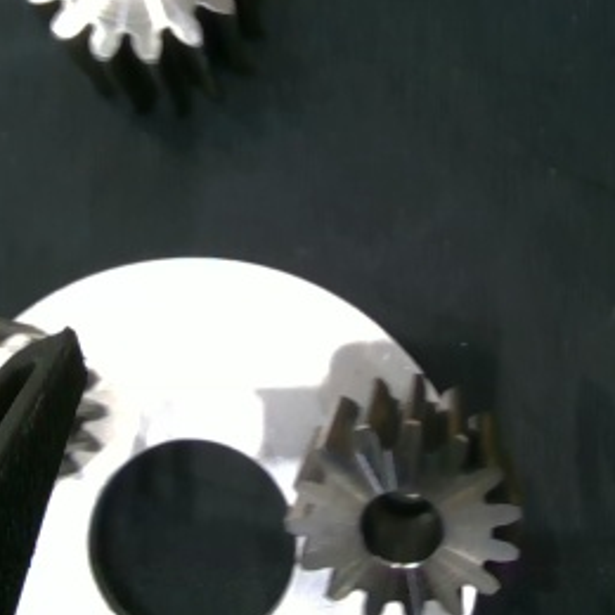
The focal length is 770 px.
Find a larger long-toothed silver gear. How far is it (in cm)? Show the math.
Pixel: (393, 519)
Endpoints: (336, 409), (459, 614)
Span in the image = sqrt((459 - 336)^2 + (614 - 409)^2) = 239 px
Actual span: about 4.5 cm
Depth = focal length * actual span / span in the image = 770 * 4.5 / 239 = 14.5 cm
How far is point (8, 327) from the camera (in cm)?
16.2
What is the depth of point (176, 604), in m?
0.190
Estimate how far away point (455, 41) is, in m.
0.192
